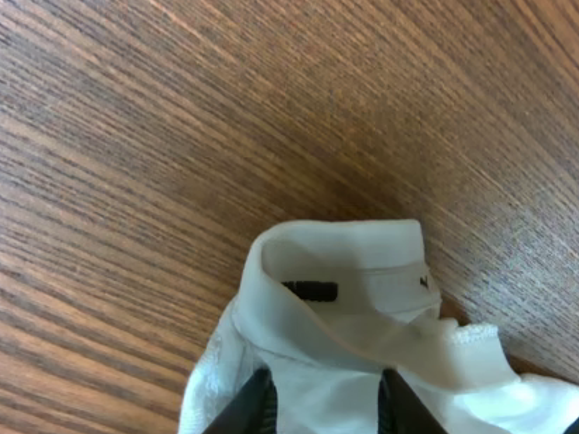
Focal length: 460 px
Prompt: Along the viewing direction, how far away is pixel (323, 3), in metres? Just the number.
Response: 0.104

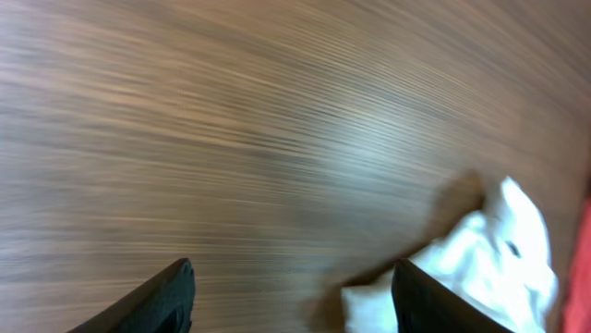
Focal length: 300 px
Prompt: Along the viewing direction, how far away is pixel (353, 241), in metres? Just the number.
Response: 0.223

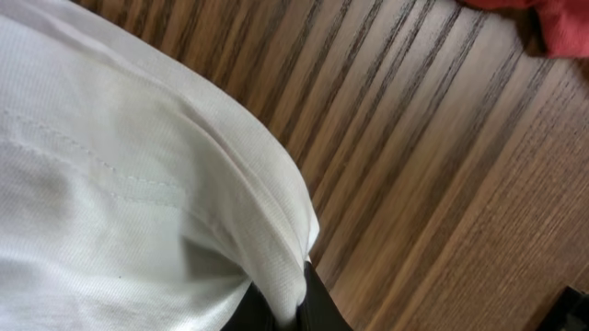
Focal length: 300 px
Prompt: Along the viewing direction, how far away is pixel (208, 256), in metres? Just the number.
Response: 0.095

